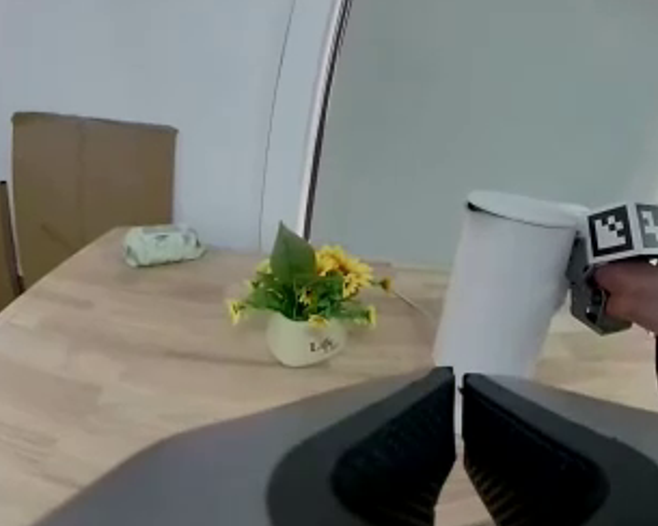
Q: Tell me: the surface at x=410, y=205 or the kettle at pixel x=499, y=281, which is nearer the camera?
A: kettle at pixel x=499, y=281
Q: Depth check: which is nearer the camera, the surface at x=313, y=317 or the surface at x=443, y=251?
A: surface at x=313, y=317
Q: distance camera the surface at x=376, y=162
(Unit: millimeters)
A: 1024
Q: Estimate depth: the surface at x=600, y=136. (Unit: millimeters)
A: 911
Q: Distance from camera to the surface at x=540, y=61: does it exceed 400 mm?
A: Yes
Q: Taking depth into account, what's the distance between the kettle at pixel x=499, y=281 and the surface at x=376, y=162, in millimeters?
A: 795
